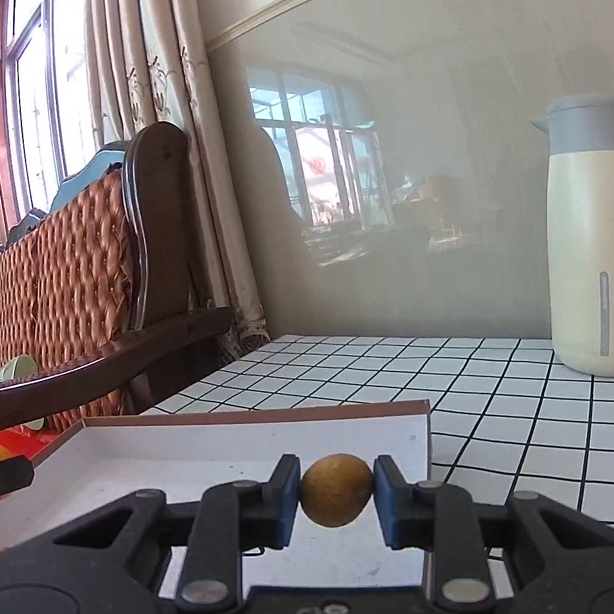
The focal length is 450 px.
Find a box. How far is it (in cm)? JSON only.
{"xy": [101, 459], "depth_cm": 38.1}
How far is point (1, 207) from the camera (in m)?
1.42
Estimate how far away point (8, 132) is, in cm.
139.4
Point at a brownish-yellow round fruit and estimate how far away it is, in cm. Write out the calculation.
Position in the image: (336, 489)
Edge pixels: (317, 524), (352, 455)
Apparent size = √((352 - 317)² + (524 - 455)²) = 77 px
True size ≈ 2.2 cm
Depth = focal length · true size / apparent size = 450 · 2.2 / 77 = 12.9 cm
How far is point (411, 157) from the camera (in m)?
0.54
